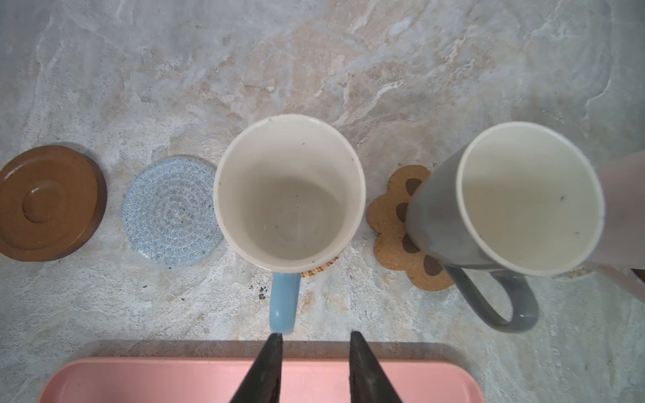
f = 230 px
**Which of the light blue mug at (310, 160) and the wooden disc at (52, 182) sits nearer to my fingertips? Format: JSON**
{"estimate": "light blue mug"}

